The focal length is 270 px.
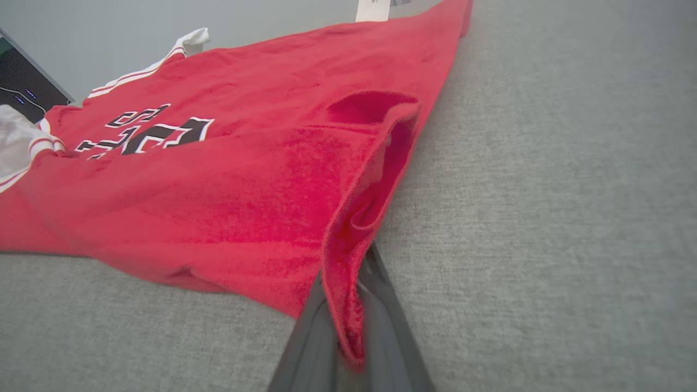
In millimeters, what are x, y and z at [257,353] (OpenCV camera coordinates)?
(-30, 45, 87)

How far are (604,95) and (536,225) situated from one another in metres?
0.08

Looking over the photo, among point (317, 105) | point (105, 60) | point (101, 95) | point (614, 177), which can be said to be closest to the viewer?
point (614, 177)

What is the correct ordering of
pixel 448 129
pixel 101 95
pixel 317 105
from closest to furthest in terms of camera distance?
pixel 448 129, pixel 317 105, pixel 101 95

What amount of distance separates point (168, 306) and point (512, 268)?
12.5 centimetres

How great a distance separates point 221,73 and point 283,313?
0.22 metres

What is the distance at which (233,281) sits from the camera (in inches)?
3.91

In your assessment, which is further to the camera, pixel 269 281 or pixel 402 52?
pixel 402 52

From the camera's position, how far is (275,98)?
0.548 feet

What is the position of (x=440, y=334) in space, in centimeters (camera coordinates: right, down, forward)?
(2.7, 3.4, 7.7)

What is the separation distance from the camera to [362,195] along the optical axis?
3.77 inches

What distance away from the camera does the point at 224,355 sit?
8.9 centimetres

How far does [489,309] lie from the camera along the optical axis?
77 mm

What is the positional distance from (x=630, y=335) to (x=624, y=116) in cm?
8.9

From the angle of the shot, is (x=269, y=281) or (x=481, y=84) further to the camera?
(x=481, y=84)

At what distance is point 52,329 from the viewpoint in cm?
11.5

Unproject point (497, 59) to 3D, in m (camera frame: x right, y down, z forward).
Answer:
(0.082, -0.087, 0.145)

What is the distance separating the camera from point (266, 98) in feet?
0.56

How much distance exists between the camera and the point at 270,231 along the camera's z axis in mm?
106

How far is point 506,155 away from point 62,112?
0.42m

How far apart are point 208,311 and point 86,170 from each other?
0.455 feet

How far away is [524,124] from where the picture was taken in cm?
11.1

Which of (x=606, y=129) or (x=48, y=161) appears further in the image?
(x=48, y=161)
